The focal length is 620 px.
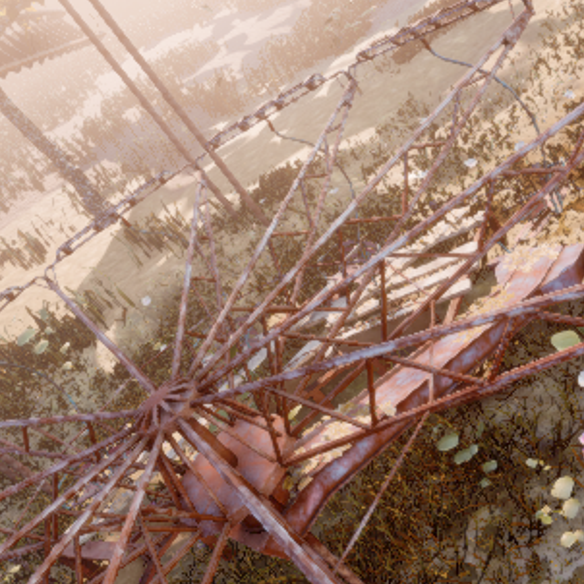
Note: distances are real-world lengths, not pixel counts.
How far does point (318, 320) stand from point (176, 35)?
4551 cm

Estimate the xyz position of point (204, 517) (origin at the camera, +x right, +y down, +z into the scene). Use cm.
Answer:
(-59, 161, 447)

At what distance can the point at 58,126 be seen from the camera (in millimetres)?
44704

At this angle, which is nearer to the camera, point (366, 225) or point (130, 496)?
point (130, 496)

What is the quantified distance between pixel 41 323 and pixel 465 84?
50.7 feet

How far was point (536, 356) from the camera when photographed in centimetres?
742

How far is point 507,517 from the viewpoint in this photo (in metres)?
5.75

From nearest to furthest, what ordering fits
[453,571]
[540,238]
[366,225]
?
[453,571]
[540,238]
[366,225]

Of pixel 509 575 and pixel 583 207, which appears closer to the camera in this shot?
pixel 509 575

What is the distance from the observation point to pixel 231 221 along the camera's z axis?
17.0 meters

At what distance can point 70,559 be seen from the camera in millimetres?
10159

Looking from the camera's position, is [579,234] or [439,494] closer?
[439,494]

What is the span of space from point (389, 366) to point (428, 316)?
1.13m

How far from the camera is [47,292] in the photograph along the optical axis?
24.0m

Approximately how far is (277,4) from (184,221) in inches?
1135

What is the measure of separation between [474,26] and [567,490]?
17900 mm

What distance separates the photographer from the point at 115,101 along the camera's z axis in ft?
132

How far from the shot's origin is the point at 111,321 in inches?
704

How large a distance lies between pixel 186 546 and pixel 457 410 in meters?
4.12

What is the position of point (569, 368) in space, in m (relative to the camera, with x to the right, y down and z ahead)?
(3.41, 0.94, 7.12)

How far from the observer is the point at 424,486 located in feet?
23.4

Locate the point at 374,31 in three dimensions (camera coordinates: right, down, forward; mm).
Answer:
(3880, -11681, 28119)

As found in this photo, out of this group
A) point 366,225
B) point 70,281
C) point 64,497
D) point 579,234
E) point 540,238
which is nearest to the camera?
point 64,497
